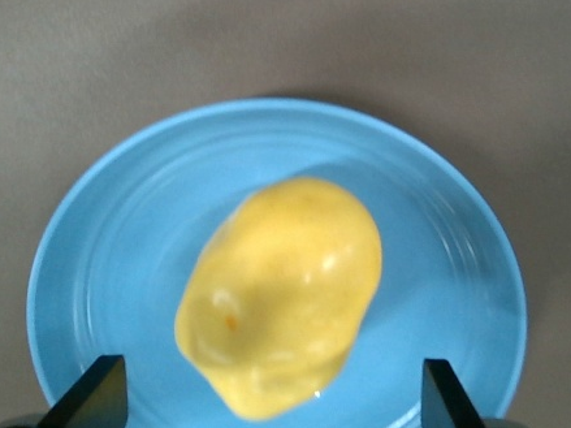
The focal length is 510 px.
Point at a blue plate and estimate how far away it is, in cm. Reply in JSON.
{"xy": [124, 237], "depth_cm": 20.3}
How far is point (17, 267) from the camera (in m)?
0.217
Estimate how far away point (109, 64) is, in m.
0.195
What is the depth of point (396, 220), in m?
0.203
